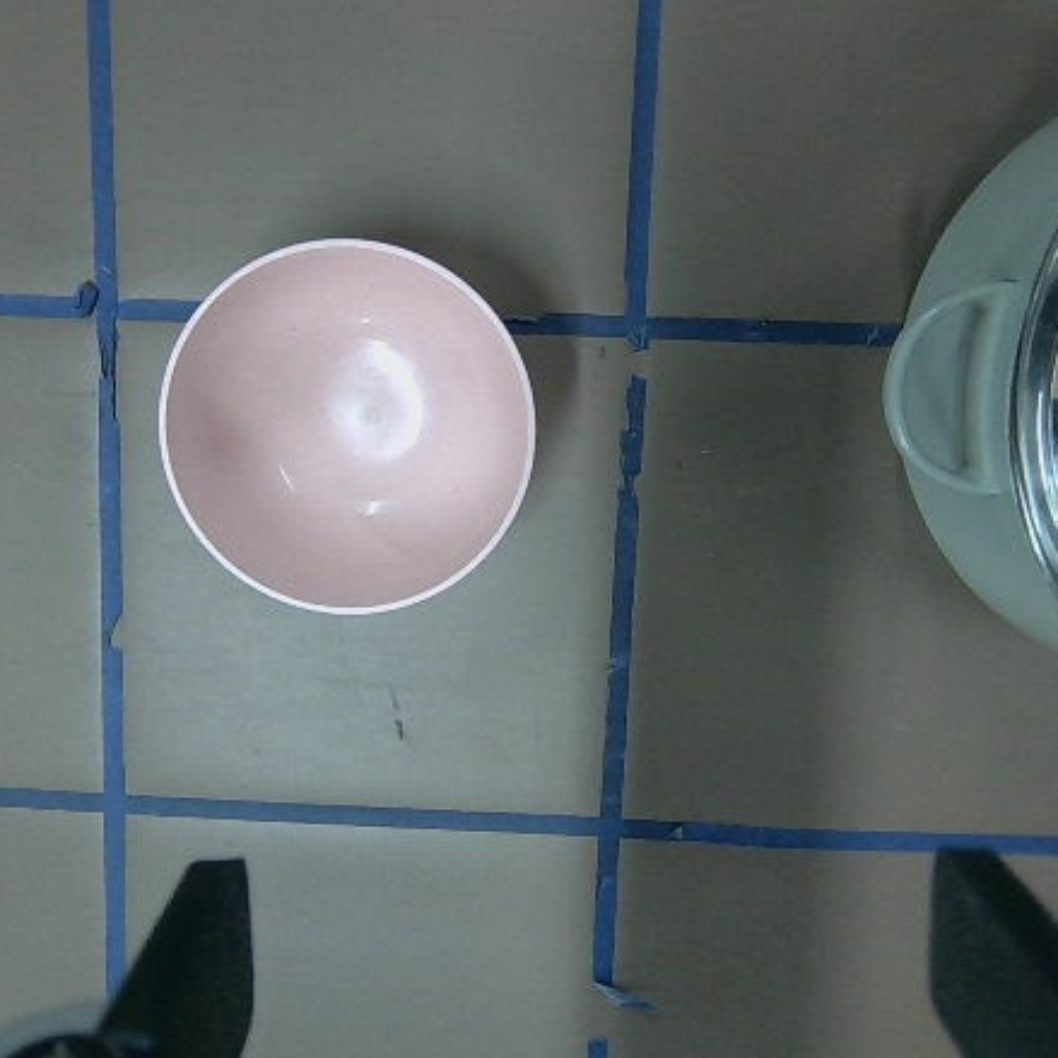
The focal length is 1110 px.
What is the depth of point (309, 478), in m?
0.50
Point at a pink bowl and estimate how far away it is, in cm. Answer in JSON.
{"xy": [348, 430], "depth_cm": 50.2}
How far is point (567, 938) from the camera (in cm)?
54.2
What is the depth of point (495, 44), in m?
0.48
